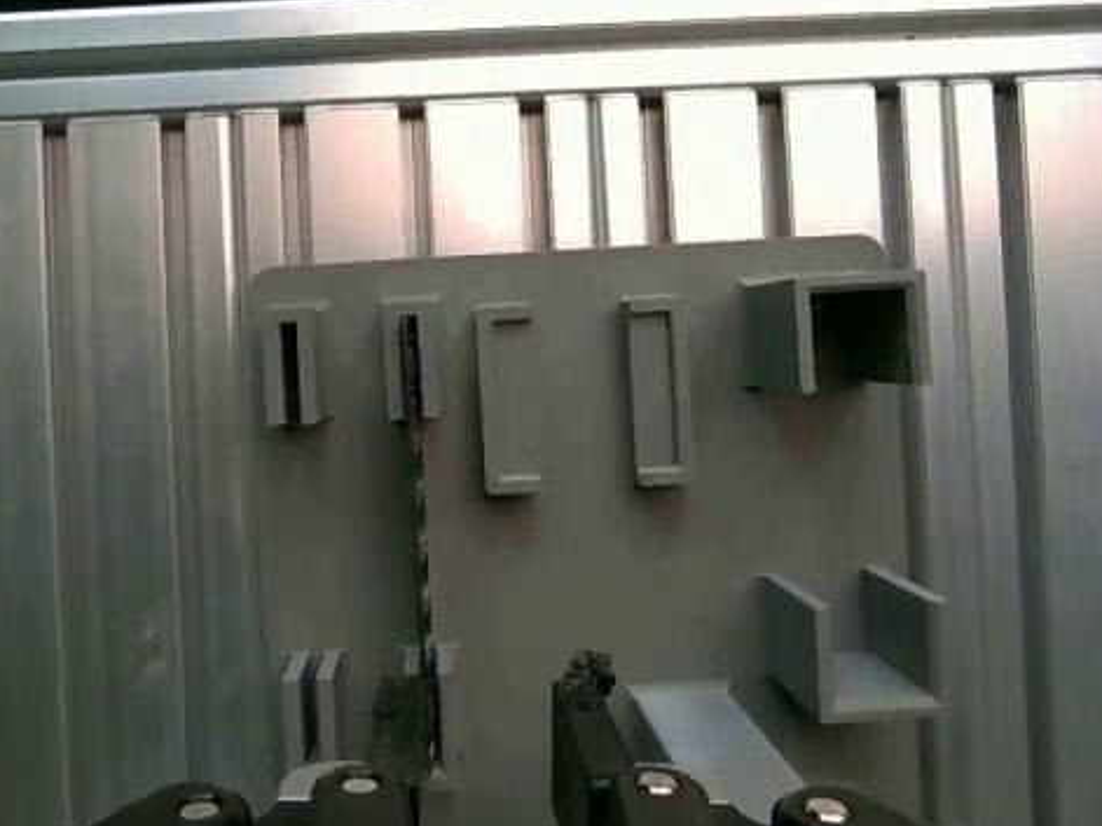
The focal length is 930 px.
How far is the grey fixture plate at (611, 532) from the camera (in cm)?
30.2
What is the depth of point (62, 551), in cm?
30.4
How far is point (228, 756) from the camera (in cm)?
30.3
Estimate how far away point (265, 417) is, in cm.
30.1
